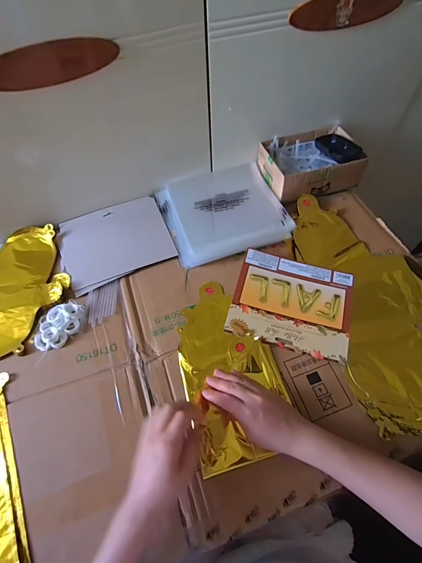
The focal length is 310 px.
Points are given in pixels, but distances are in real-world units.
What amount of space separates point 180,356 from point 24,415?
0.24 meters

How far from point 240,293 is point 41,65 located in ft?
1.44

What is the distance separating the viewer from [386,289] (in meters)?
0.54

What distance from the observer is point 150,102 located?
0.63 m

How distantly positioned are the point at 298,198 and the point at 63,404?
0.56 m

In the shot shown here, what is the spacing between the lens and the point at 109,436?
43.3cm

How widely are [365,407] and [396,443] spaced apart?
0.06 metres

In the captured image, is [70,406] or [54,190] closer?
[70,406]

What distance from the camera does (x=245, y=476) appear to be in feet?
1.34

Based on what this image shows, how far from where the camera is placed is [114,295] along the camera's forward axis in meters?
0.54

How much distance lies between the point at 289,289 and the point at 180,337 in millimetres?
205

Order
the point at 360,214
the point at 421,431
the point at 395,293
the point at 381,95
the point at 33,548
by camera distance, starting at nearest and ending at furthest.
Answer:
the point at 33,548 < the point at 421,431 < the point at 395,293 < the point at 360,214 < the point at 381,95

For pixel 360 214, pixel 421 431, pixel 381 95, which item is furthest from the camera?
pixel 381 95

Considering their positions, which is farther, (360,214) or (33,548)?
(360,214)

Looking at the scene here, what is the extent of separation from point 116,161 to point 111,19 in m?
0.61

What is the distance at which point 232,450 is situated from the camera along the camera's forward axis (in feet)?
1.39

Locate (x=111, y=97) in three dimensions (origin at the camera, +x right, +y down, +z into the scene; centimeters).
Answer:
(-20.0, -36.7, 61.3)

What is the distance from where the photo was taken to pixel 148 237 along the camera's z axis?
0.61 m

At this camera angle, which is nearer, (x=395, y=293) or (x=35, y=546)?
(x=35, y=546)

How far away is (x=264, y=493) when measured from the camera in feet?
1.31

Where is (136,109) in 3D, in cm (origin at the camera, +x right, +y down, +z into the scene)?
(-15.5, -35.7, 63.5)

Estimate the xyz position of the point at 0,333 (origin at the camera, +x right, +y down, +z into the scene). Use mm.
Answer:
(-350, 86, 511)

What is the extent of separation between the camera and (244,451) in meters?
0.42
